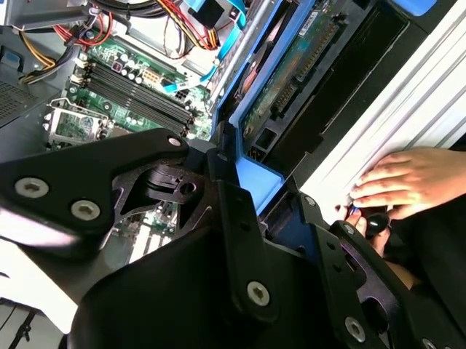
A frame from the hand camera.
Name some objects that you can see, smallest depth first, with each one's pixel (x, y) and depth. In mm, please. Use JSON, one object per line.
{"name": "multicolored wire bundle", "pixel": [173, 11], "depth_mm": 268}
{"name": "multicolored wire bundle", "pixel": [62, 32], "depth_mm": 291}
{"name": "multicolored wire bundle", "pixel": [47, 62], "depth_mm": 310}
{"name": "multicolored wire bundle", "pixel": [33, 76], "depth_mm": 336}
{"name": "green motherboard", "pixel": [151, 75], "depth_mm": 344}
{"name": "black RAM slot", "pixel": [109, 77], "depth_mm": 348}
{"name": "black RAM slot", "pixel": [113, 95], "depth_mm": 360}

